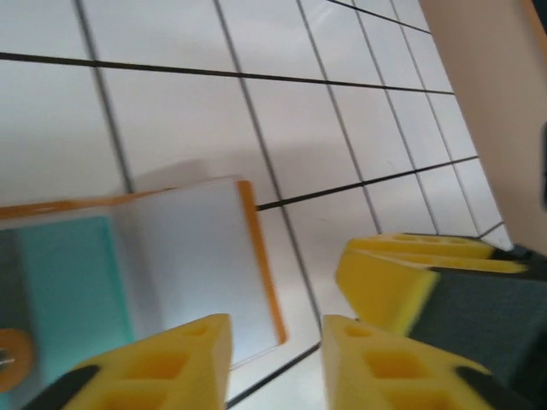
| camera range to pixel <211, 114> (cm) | 22.5 |
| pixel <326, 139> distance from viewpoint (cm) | 28.9 |
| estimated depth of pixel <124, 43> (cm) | 20.0 |
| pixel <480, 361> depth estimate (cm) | 10.6 |
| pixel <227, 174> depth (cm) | 21.9 |
